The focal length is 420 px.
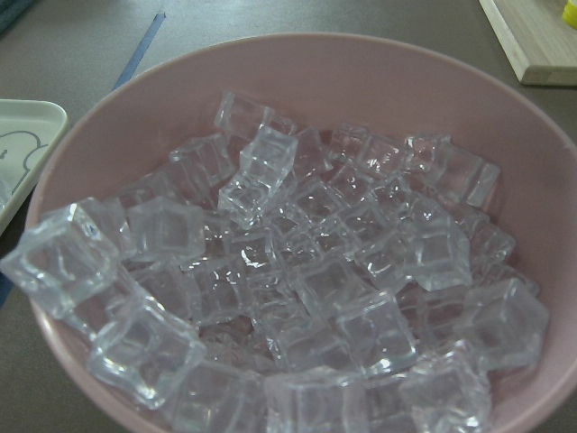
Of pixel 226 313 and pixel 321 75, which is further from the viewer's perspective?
pixel 321 75

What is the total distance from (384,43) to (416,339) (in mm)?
143

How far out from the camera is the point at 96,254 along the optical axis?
12.8 centimetres

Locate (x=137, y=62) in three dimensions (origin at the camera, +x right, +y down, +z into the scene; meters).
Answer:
(-0.139, -0.143, 0.383)

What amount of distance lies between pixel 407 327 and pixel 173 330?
83mm

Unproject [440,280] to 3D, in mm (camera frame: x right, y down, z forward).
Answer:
(63, 25, 173)

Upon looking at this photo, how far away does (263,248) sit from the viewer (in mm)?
195

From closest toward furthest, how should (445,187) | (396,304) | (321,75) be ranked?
1. (396,304)
2. (445,187)
3. (321,75)

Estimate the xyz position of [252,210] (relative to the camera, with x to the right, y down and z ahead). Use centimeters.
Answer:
(-1.7, -0.4, 19.9)

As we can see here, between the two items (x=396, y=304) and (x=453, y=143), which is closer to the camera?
(x=396, y=304)

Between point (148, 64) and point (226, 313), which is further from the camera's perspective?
point (148, 64)

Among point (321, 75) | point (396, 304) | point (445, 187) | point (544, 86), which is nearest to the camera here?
point (396, 304)

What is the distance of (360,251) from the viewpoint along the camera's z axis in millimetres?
194

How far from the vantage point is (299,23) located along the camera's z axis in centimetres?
42.6

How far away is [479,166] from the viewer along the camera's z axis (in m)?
0.20

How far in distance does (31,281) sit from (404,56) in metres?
0.19

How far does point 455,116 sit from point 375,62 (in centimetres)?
4.9

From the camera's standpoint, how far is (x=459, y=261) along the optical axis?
0.564ft

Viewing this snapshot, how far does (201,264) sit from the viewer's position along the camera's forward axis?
17.9cm

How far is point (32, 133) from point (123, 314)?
263mm

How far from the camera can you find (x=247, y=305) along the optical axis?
7.00 inches

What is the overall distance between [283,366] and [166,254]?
64mm

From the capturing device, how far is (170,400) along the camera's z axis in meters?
0.11
